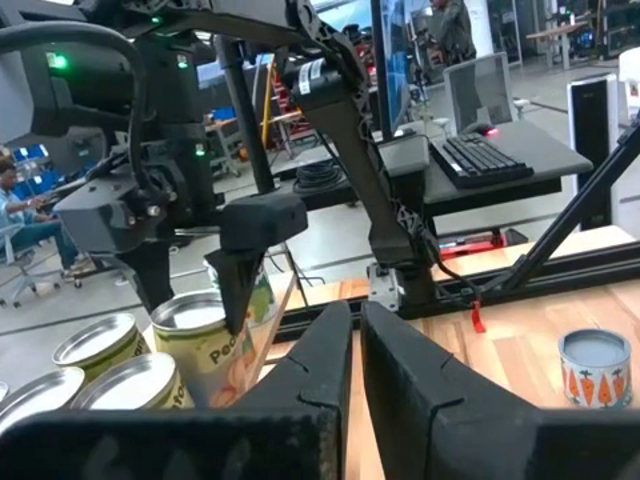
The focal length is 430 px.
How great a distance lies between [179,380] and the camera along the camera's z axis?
0.278m

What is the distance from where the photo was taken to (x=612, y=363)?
0.421 m

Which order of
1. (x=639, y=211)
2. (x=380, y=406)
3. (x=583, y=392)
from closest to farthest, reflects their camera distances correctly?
(x=380, y=406) < (x=583, y=392) < (x=639, y=211)

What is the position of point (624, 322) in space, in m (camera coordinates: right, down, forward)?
(0.386, 0.104, 0.544)

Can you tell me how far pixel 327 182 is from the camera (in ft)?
3.565

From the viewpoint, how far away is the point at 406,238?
24.30 inches

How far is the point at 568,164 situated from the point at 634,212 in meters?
2.059

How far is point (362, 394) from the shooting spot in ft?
1.842

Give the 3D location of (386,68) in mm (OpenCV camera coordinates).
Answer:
(144, -374, 944)

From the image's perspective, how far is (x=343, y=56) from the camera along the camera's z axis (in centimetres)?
47.3

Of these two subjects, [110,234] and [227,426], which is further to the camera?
[110,234]

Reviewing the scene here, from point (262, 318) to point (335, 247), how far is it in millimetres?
2834

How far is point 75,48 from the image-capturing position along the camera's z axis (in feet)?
0.762

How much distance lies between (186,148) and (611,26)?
19.352 feet

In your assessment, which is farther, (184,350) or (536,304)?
(536,304)

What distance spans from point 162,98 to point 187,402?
203 millimetres

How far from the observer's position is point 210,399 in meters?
0.337
